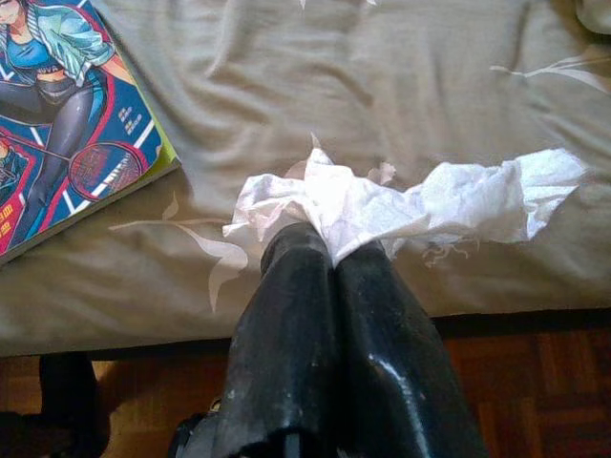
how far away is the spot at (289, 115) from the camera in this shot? The camera is 27 cm from the spot at (289, 115).
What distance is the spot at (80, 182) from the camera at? That's 24 cm.
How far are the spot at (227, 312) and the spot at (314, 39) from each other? Roughly 21 cm in a straight line.
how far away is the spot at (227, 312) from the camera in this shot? Around 27 cm.
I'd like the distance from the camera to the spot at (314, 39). Somewhere near 28 cm.
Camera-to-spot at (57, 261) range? Around 25 cm.
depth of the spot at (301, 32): 28 cm or so.
